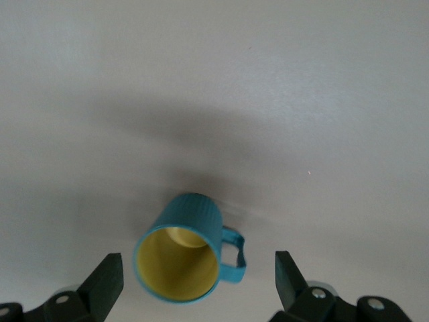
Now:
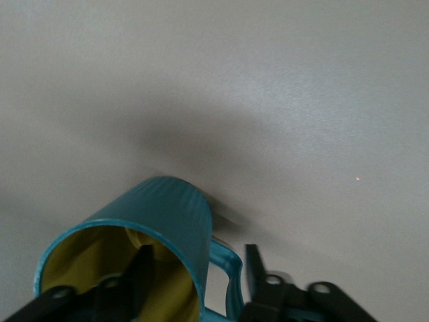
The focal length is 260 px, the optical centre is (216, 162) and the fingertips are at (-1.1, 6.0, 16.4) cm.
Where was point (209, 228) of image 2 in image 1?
[220, 220]
